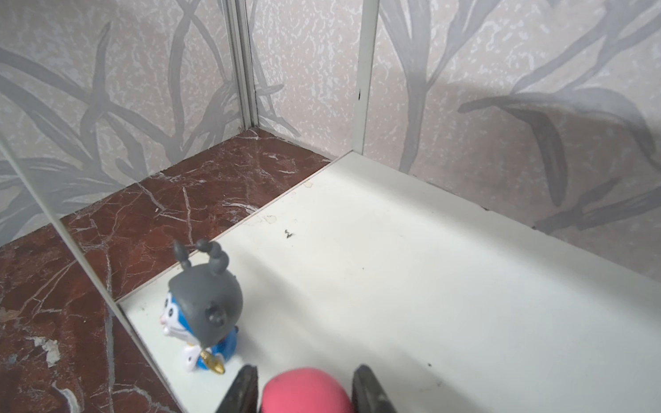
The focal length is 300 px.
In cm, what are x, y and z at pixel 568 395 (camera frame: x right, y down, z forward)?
(9.1, 6.9, 12.6)

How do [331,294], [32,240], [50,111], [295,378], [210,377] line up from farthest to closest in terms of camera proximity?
[50,111] → [32,240] → [331,294] → [210,377] → [295,378]

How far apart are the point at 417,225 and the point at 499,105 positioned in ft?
0.984

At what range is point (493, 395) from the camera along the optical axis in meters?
0.124

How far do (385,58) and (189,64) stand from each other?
1.234ft

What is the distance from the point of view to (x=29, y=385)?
25.4 cm

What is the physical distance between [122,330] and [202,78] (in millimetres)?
475

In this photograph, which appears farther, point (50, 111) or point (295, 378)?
point (50, 111)

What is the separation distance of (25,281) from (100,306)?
0.120 metres

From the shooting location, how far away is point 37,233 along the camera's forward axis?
1.306 feet

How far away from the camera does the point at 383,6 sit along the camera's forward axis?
0.438m

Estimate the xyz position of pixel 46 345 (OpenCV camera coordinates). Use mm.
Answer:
(-297, 136, 283)

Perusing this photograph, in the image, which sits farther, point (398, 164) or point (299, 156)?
point (299, 156)

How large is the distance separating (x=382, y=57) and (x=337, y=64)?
3.42 inches

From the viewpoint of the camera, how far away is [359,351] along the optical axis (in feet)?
0.435

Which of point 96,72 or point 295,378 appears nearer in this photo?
point 295,378

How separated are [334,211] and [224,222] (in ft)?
0.924

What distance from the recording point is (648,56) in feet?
1.050

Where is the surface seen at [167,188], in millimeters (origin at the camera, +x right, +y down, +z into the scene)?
(-282, -29, 489)

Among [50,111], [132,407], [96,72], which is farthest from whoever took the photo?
[96,72]

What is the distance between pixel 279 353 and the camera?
0.129m

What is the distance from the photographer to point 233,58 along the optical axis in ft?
2.062

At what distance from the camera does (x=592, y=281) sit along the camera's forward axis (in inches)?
6.63
